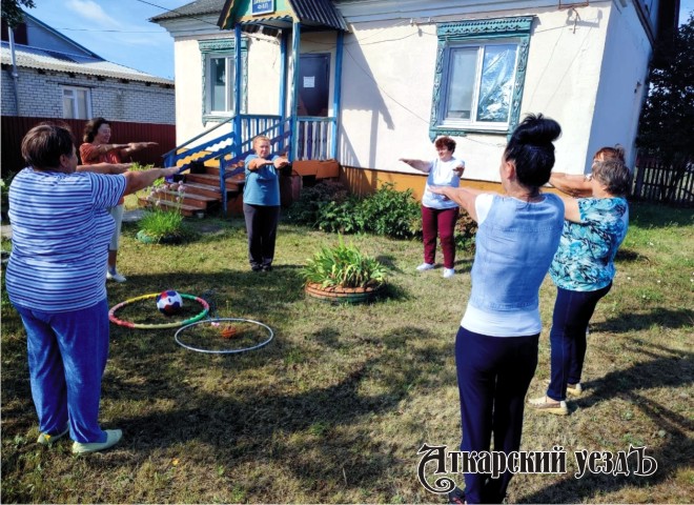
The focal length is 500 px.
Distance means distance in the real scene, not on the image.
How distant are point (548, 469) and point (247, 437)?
192 cm

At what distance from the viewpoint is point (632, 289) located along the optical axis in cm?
652

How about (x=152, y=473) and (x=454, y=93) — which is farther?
(x=454, y=93)

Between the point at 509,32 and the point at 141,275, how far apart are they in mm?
7334

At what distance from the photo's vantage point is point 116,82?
67.7 feet

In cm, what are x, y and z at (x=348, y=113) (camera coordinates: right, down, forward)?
(3, -308, 1098)

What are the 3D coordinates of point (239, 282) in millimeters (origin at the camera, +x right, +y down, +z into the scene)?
(-1372, 381, 6328)

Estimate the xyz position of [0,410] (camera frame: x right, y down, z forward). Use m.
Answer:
(-2.25, 1.03, 3.22)

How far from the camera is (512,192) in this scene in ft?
7.46

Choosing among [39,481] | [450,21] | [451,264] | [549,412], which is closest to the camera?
[39,481]

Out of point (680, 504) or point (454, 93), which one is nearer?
point (680, 504)

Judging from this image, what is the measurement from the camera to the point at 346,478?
2.95 meters

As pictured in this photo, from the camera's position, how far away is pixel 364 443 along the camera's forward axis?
3.26 metres

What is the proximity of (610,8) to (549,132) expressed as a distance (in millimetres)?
7452

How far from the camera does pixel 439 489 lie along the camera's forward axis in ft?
9.50

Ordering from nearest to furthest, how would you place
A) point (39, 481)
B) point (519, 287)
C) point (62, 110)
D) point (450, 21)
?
point (519, 287) → point (39, 481) → point (450, 21) → point (62, 110)

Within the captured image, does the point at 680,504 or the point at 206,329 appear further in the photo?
the point at 206,329

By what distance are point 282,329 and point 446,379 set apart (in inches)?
67.0

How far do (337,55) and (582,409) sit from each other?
29.9ft

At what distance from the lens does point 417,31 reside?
9.76 metres

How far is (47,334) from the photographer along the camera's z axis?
279 centimetres

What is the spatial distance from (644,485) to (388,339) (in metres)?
2.37

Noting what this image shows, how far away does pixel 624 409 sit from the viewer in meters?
3.78
